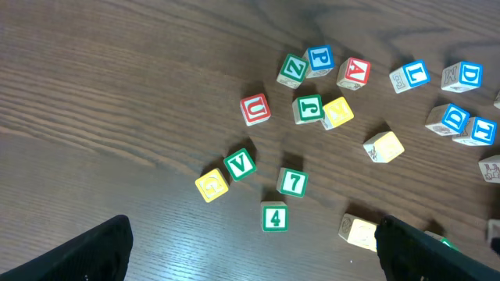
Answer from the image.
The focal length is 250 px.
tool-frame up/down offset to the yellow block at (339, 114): 3.7 cm down
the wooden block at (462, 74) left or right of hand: right
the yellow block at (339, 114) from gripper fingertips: 25.3 cm
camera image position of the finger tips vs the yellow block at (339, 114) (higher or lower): lower
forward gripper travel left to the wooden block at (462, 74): 26.1 cm
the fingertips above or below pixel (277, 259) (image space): above
